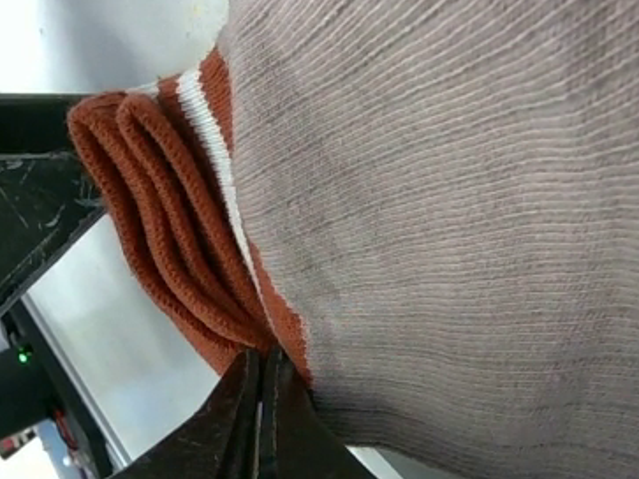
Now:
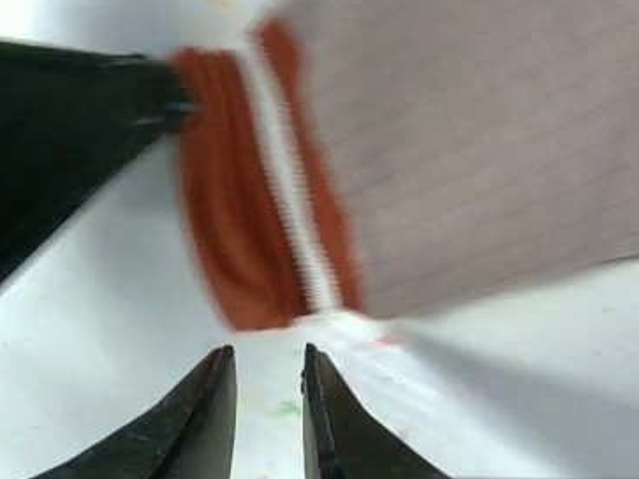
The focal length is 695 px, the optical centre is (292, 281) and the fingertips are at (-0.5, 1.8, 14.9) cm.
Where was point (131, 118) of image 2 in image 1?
[41, 220]
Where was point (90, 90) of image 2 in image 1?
out of view
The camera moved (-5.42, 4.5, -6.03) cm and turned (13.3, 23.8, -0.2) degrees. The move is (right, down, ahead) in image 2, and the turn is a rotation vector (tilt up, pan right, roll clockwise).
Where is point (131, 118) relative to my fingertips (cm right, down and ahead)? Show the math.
Match in image 1: (41, 220)
Lens distortion: small
Without the rotation = (41, 220) rotated by (-13.3, -23.8, 0.2) degrees = (-376, 389)
Parallax in x = -376 - 131 = -507 px
Pixels from centre = -376 - 292 = -668 px
Depth = (focal length · move right - pixels from centre · move ahead) / parallax = (695 · (-5.42) - (-668) · (-6.03)) / (-507) = (-3766.9 - 4028.04) / (-507) = -7794.94 / (-507) = 15.4 cm
Right of the camera = (x - centre x) · depth / focal length = (131 - 292) · 15.4 / 695 = -3.6 cm
Down from the camera = (y - centre y) · depth / focal length = (118 - 281) · 15.4 / 695 = -3.6 cm
From the fingertips = (right, down, depth) - fingertips = (-3.6, -3.6, 15.4) - (-0.5, 1.8, 14.9) = (-3.1, -5.4, 0.5) cm
Between the fingers? no
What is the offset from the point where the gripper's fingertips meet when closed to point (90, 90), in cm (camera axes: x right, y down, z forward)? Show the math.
Match in image 1: out of view, so can't triangulate
Estimated depth ≈ 14.9 cm
Right of the camera = (x - centre x) · depth / focal length = (90 - 292) · 14.9 / 695 = -4.3 cm
Down from the camera = (y - centre y) · depth / focal length = (90 - 281) · 14.9 / 695 = -4.1 cm
From the fingertips = (right, down, depth) - fingertips = (-4.3, -4.1, 14.9) - (-0.5, 1.8, 14.9) = (-3.8, -5.9, 0.0) cm
Between the fingers? no
